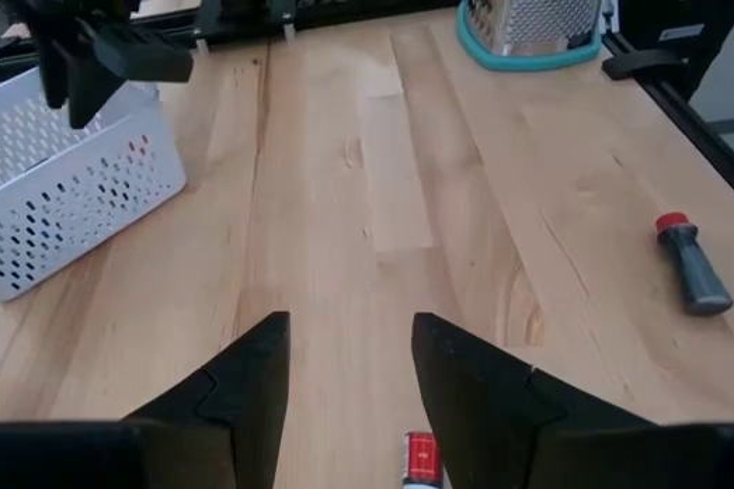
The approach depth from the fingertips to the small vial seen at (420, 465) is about 2.7 in.
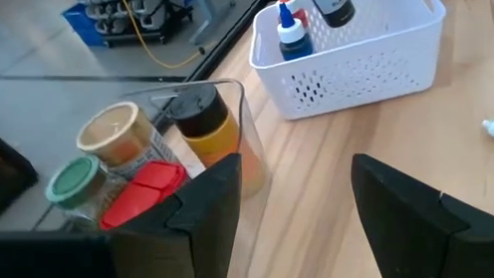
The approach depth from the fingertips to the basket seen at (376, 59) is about 8.6 in.
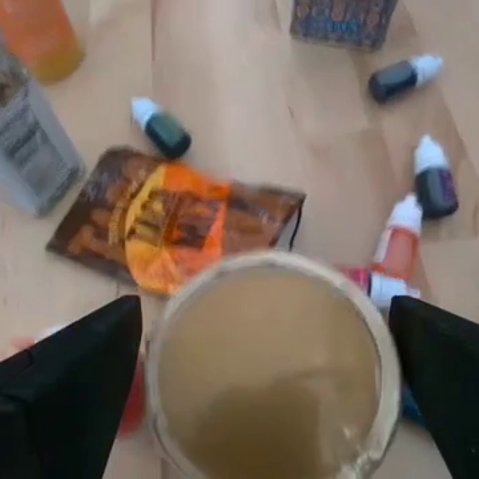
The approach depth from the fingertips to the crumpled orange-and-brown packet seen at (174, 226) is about 4.7 in.
